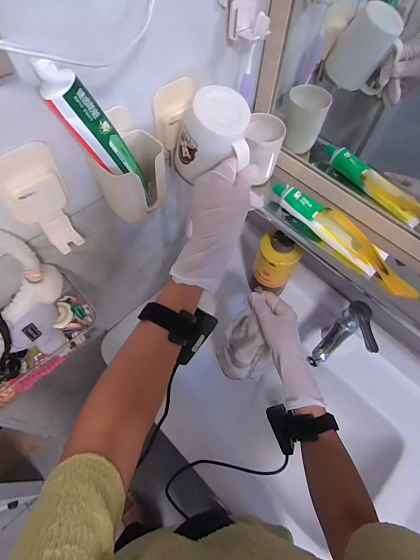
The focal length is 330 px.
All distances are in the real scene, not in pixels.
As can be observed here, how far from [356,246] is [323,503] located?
0.366 metres

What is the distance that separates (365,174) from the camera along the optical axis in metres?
0.576

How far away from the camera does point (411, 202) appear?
55.8 centimetres

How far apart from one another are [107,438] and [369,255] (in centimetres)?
43.1

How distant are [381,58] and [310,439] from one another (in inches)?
24.11

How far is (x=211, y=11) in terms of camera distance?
39.6cm

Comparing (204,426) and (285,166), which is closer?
(285,166)

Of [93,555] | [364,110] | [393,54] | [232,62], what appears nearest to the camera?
[93,555]

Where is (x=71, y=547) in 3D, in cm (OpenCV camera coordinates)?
(-9.2, 17.8, 22.1)

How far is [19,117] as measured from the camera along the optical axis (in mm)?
315

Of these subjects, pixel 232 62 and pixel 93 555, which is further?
pixel 232 62

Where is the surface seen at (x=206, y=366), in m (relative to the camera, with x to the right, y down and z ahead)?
(-0.009, 0.198, 0.754)

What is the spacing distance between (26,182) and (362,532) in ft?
1.767

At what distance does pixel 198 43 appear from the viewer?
41.3 centimetres

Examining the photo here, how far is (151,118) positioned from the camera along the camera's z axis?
42.8 cm

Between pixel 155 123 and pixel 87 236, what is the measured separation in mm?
194

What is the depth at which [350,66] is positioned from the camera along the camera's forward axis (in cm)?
57.8

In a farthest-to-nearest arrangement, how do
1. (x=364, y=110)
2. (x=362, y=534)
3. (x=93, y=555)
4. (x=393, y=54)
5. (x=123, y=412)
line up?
(x=364, y=110)
(x=393, y=54)
(x=362, y=534)
(x=123, y=412)
(x=93, y=555)

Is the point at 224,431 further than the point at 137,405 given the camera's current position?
Yes

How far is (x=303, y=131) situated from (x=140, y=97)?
1.033ft

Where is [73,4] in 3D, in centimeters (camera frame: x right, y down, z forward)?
(-12.1, -24.5, 29.4)

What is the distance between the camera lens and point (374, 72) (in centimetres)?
56.6

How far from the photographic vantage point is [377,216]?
536 mm
